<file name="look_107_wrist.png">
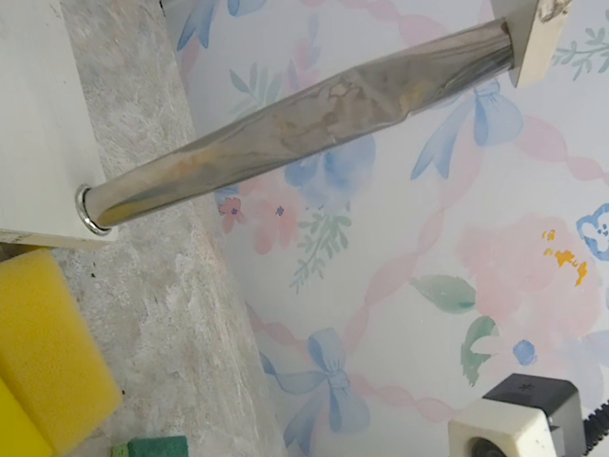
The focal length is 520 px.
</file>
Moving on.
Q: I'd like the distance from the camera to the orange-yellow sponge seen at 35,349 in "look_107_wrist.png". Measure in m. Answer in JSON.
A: {"result_m": 0.319}
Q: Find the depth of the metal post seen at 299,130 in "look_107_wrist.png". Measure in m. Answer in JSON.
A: {"result_m": 0.311}
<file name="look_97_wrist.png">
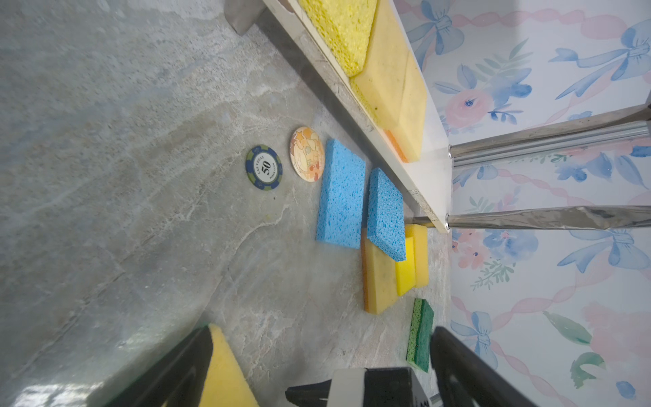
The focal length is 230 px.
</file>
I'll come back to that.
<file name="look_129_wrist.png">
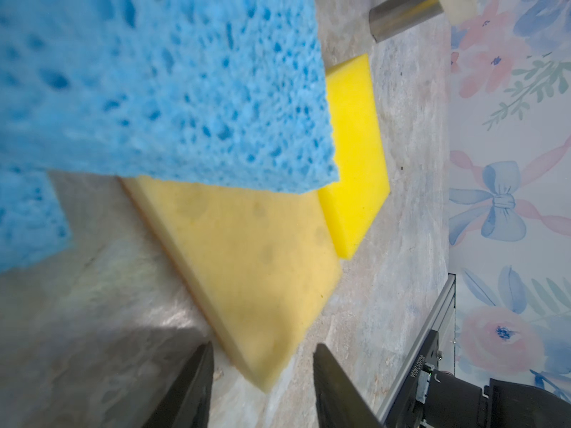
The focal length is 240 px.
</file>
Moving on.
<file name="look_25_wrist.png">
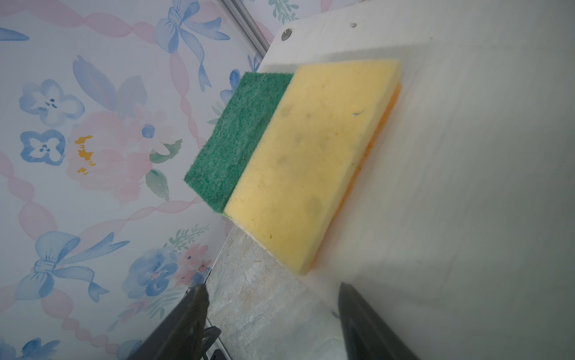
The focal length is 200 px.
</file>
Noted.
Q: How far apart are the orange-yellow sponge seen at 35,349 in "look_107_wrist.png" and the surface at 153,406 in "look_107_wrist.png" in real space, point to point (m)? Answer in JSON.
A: {"result_m": 0.147}
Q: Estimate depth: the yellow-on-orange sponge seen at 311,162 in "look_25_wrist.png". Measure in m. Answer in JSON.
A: {"result_m": 0.114}
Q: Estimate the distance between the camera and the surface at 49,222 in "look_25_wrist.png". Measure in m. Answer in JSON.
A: {"result_m": 0.387}
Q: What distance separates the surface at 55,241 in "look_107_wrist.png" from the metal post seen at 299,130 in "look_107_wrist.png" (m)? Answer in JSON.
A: {"result_m": 0.157}
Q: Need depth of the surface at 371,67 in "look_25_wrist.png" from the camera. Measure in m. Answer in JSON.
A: {"result_m": 0.113}
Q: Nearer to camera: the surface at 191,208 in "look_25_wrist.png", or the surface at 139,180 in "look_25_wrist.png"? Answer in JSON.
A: {"result": "surface at 139,180 in \"look_25_wrist.png\""}
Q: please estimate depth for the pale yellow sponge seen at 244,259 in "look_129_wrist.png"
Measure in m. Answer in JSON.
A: {"result_m": 0.085}
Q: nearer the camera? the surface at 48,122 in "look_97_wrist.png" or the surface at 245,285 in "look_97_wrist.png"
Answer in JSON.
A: {"result": "surface at 48,122 in \"look_97_wrist.png\""}
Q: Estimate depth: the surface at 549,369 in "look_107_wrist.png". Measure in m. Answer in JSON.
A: {"result_m": 0.623}
